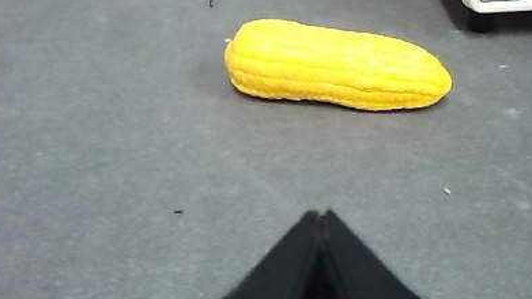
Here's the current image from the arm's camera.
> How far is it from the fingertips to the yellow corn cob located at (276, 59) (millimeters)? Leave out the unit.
240
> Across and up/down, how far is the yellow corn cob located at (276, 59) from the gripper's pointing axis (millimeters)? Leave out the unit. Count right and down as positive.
[-25, 27]
